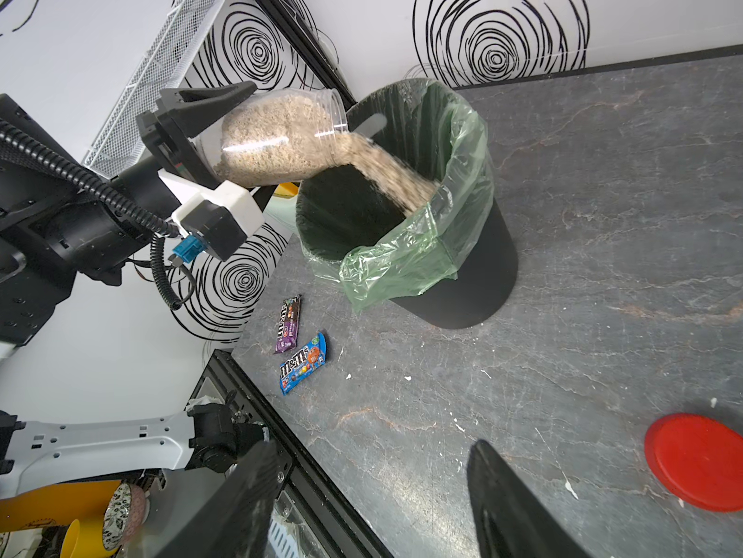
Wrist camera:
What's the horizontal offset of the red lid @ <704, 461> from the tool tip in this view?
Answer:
0.276 metres right
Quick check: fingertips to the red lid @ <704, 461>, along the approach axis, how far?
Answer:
Approx. 0.108 metres
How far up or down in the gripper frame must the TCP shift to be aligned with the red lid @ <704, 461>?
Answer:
0.156 metres down
